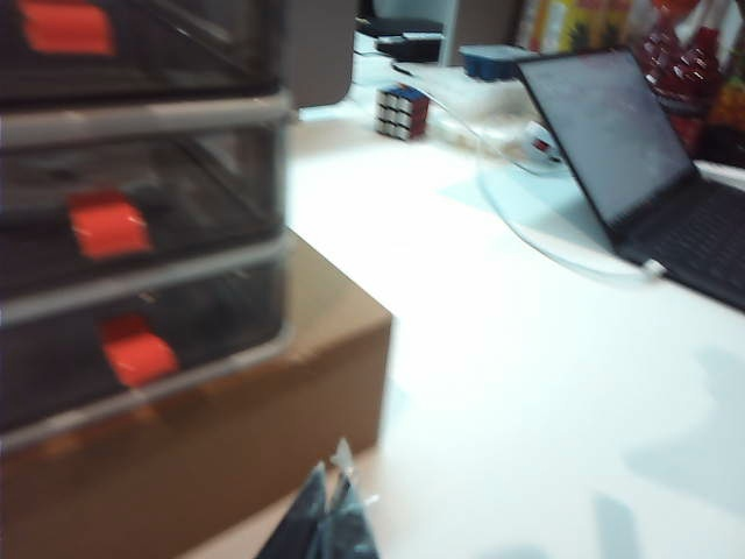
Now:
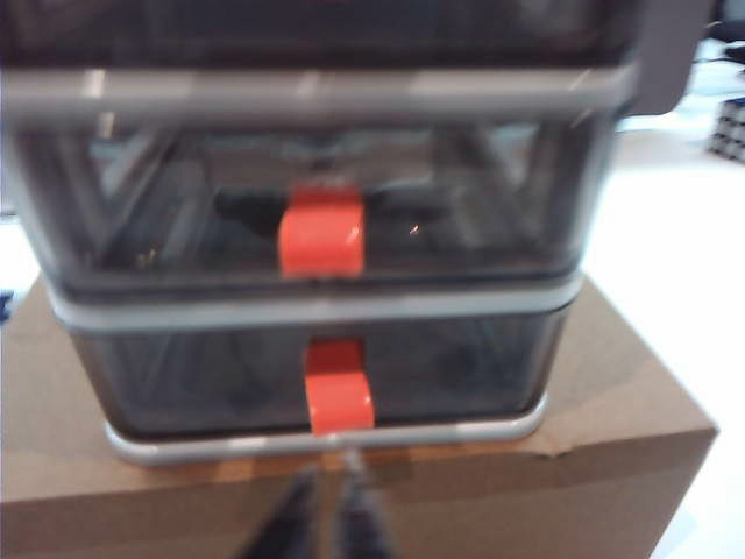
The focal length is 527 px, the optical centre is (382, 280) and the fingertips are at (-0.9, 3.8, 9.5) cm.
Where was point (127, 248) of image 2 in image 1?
out of view
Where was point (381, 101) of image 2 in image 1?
[128, 125]
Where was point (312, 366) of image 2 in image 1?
[108, 337]
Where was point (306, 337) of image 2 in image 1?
[93, 318]
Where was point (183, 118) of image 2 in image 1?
out of view
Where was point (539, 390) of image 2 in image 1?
[281, 318]
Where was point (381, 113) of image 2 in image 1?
[129, 133]
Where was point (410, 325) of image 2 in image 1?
[176, 291]
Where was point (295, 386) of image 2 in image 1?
[95, 359]
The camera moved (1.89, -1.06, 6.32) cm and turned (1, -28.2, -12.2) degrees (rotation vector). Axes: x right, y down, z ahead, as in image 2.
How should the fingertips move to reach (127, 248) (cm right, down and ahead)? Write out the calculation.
Match in image 1: out of view, so can't triangulate
Depth ≈ 12.1 cm
Right of the camera = (x − centre x) × depth ÷ focal length = (127 − 382) × 12.1 ÷ 527 = -5.9 cm
Down from the camera = (y − centre y) × depth ÷ focal length = (248 − 280) × 12.1 ÷ 527 = -0.7 cm
Offset = (right, down, depth) − fingertips = (-5.9, -0.7, 12.1) − (-0.9, 3.8, 9.5) = (-5.0, -4.5, 2.6) cm
Would closing now pinch that exact spot? no
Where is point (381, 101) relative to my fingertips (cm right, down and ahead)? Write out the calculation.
Match in image 1: (128, 125)
Lens distortion: small
With the camera's turn undone = (128, 125) rotated by (-1, 28.2, 12.2) degrees = (437, 129)
Parallax in x = 437 − 381 = 56 px
Pixels from centre = 437 − 382 = 55 px
Depth = (focal length × move right − pixels from centre × move ahead) ÷ parallax = (527 × 1.89 − 55 × 6.32) ÷ 56 = (996.03 − 347.6) ÷ 56 = 648.43 ÷ 56 = 11.6 cm
Right of the camera = (x − centre x) × depth ÷ focal length = (381 − 382) × 11.6 ÷ 527 = 0.0 cm
Down from the camera = (y − centre y) × depth ÷ focal length = (101 − 280) × 11.6 ÷ 527 = -3.9 cm
Offset = (right, down, depth) − fingertips = (0.0, -3.9, 11.6) − (-0.9, 3.8, 9.5) = (0.9, -7.7, 2.1) cm
Would closing now pinch that exact spot? no
